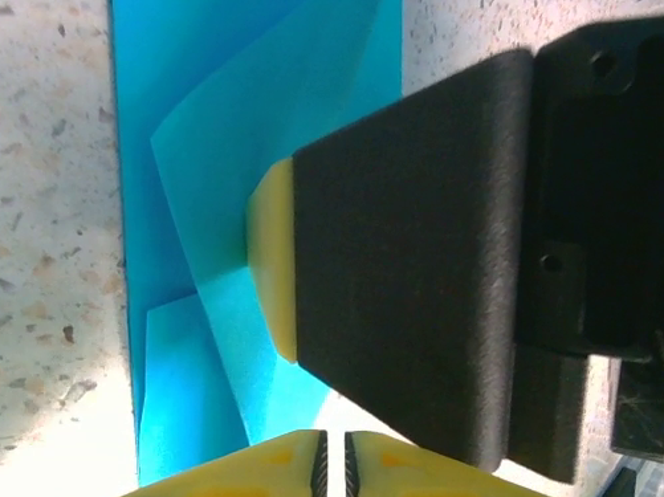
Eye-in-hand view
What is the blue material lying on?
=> It is lying on a light-coloured surface with brown and grey speckles.
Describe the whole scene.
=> Blue and teal sheet-like material with overlapping layers lies on a pale, speckled surface. A large black part with a yellow tip reaches over it from the right, and two yellow tips show at the bottom edge.
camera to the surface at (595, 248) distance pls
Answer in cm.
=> 6.9
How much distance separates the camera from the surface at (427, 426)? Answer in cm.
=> 7.7
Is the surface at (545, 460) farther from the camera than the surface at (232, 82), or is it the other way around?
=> surface at (232, 82)
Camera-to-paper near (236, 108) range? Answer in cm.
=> 12.2
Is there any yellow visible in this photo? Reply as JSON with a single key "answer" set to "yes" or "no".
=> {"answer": "yes"}
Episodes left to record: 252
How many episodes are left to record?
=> There are 252 episodes left to record.
